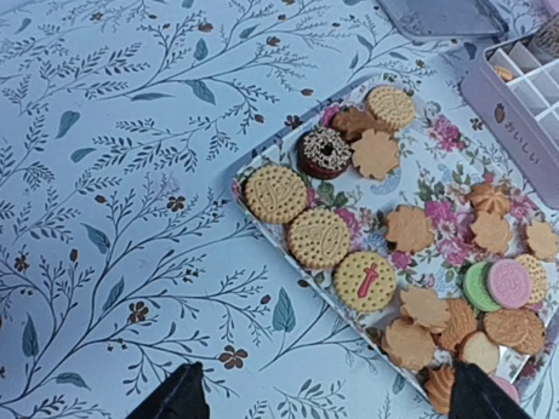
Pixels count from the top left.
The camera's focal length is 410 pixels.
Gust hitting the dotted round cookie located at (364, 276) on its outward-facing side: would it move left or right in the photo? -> Left
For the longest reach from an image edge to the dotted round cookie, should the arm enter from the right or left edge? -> Left
